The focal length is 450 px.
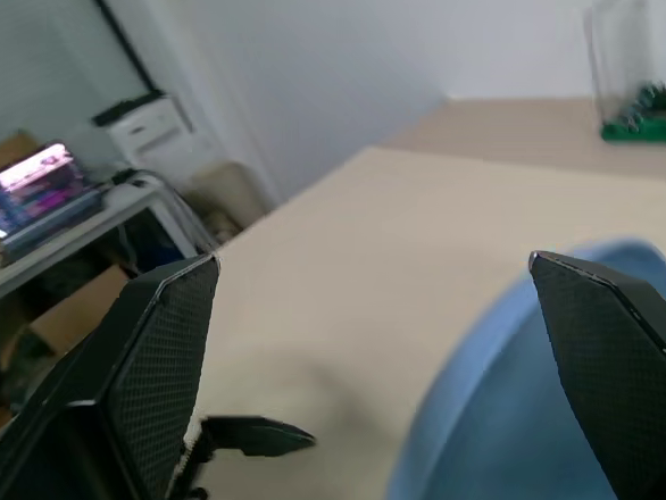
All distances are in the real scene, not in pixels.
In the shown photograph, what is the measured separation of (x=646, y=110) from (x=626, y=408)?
0.595 metres

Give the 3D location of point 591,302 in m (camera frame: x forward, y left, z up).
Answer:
(0.078, -0.045, -0.009)

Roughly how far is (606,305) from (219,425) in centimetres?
30.6

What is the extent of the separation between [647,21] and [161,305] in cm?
70.2

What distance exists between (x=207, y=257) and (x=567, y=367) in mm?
76

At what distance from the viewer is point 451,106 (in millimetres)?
829

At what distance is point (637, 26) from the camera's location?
55.2 centimetres

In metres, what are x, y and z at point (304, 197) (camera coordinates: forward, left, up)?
(0.780, 0.050, 0.092)

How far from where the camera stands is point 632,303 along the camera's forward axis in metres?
0.069

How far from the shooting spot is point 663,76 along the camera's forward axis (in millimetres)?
576

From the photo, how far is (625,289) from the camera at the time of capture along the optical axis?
0.072m

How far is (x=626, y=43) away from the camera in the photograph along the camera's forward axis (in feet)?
1.833

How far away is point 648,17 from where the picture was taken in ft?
1.797

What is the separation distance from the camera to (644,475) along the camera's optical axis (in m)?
0.066

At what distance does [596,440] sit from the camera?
7.8 cm

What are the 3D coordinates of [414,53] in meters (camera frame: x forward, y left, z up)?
(0.854, -0.156, 0.378)
